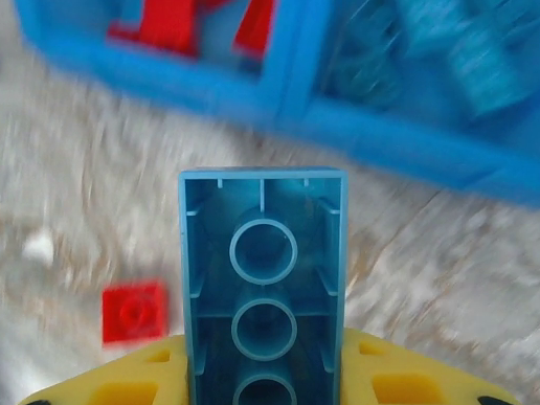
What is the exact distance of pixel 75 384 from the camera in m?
0.068

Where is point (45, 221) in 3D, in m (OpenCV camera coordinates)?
(-0.143, 0.012, 0.255)

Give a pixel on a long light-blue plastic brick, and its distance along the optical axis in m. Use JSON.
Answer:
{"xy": [263, 283], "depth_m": 0.083}

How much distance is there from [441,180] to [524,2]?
5.55 inches

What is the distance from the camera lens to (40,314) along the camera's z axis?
0.240 m

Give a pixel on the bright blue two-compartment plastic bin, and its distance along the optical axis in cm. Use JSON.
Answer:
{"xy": [413, 147], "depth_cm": 21.0}

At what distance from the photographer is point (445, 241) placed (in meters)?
0.253

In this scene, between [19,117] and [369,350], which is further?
[19,117]

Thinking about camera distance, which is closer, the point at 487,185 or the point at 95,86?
the point at 487,185

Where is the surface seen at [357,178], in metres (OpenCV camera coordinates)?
(0.056, -0.015, 0.264)

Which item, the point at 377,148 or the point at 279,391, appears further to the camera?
the point at 377,148

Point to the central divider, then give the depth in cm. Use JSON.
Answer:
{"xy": [302, 42], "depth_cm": 18.6}

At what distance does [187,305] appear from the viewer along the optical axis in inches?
3.11

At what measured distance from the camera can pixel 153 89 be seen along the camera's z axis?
0.236 m

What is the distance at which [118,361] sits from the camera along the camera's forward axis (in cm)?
7.7

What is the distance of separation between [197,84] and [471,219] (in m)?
0.185

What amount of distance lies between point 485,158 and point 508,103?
71 mm

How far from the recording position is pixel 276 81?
20.2 centimetres

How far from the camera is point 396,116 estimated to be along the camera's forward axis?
27.0 centimetres

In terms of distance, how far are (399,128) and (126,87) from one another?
0.160 metres
